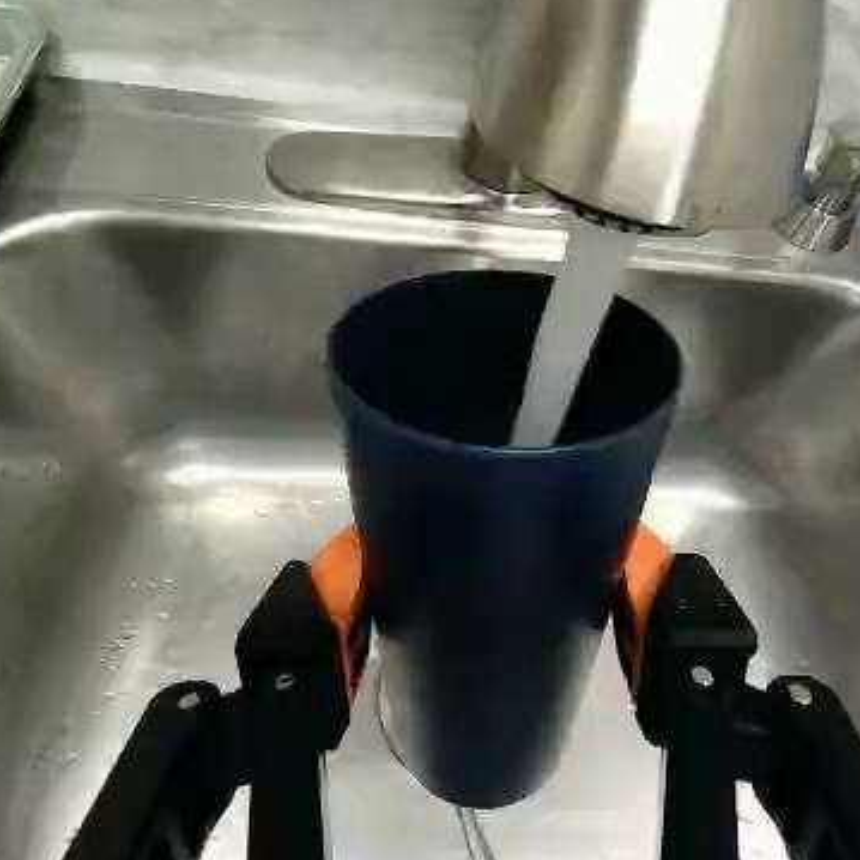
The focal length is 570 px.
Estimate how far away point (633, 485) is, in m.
0.12
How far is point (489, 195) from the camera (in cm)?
31.1
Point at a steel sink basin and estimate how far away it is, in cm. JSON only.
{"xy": [89, 453], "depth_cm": 35.2}
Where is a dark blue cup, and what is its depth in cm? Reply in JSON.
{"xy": [494, 542], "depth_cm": 11.4}
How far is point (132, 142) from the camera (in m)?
0.31
